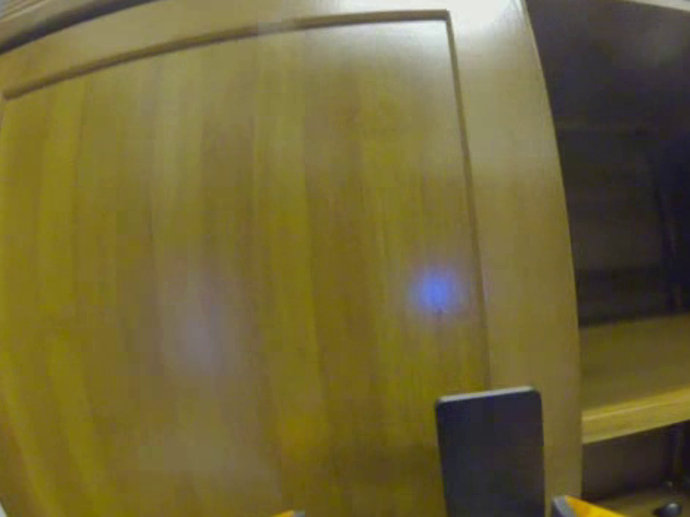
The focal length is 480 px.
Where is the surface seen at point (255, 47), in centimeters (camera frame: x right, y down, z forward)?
(-4.1, -10.0, 17.9)

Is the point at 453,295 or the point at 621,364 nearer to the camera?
the point at 453,295

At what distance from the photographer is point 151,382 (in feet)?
0.572

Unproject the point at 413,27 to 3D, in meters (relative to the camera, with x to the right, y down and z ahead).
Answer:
(0.025, -0.111, 0.176)

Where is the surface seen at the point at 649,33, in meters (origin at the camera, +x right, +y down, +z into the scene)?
(0.176, -0.161, 0.212)

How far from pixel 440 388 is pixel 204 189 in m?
0.124

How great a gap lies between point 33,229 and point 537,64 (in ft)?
0.764

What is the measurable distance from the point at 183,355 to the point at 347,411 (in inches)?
2.67

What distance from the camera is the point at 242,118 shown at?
0.177 metres

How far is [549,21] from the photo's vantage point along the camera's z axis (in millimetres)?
213

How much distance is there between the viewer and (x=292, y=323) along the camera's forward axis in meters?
0.171

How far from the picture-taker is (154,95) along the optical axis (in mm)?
180

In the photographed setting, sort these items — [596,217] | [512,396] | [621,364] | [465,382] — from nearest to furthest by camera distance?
[512,396] → [465,382] → [621,364] → [596,217]

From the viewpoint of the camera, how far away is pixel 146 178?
0.178m

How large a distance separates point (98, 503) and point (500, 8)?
1.033 feet

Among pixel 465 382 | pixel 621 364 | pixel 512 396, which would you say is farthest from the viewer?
pixel 621 364

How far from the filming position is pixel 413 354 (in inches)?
6.54

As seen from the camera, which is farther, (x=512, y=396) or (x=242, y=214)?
(x=242, y=214)

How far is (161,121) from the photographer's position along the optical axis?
0.589ft

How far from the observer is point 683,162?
0.452 m

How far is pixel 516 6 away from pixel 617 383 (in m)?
0.218

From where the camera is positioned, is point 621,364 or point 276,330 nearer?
point 276,330

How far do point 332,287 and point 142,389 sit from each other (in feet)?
0.305
